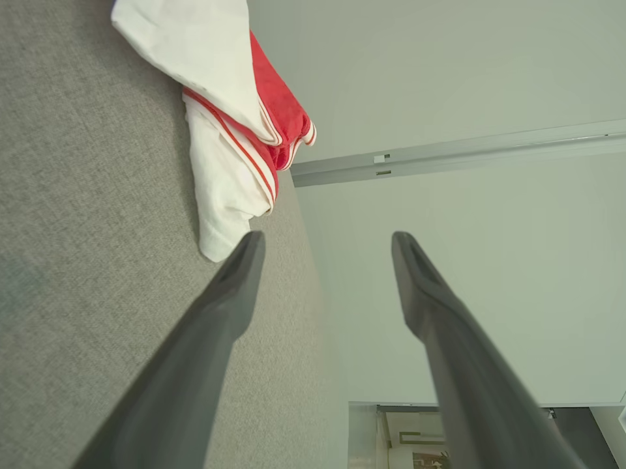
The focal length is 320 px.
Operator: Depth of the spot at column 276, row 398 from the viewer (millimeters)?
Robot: 292
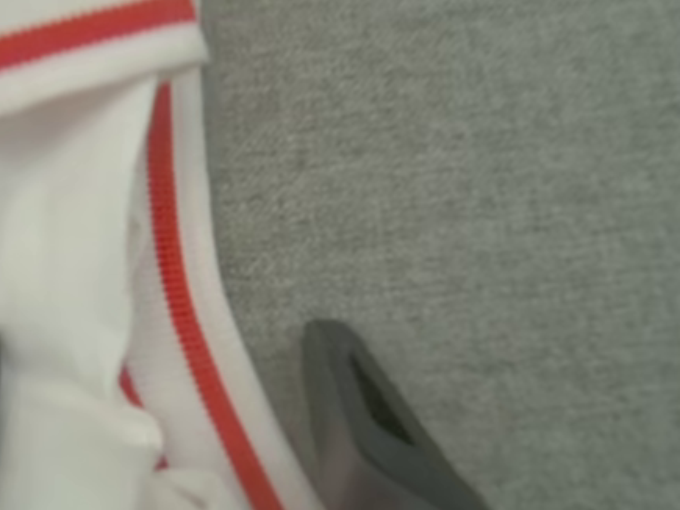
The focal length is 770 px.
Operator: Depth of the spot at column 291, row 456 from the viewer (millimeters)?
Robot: 96
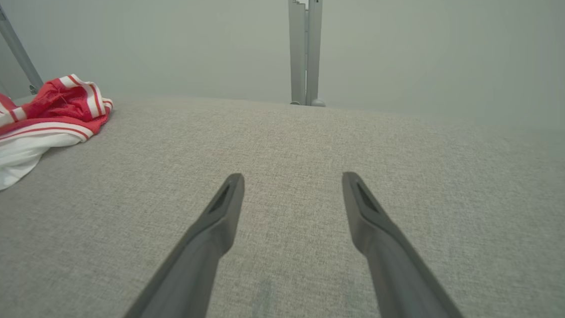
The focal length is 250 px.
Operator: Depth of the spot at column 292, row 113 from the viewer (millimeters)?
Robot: 319
